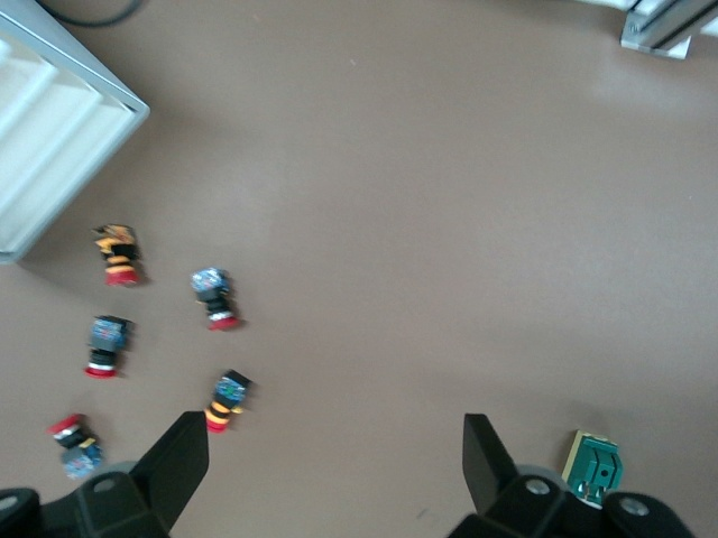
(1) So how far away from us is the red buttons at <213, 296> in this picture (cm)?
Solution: 55.2 centimeters
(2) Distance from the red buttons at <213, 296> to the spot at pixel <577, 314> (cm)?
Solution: 46.7 centimeters
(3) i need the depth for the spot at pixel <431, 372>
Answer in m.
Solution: 0.571 meters
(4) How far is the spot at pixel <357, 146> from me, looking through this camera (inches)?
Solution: 22.1 inches
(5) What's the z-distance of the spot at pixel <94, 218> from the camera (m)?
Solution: 0.583 meters
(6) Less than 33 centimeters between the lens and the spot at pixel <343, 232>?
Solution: no
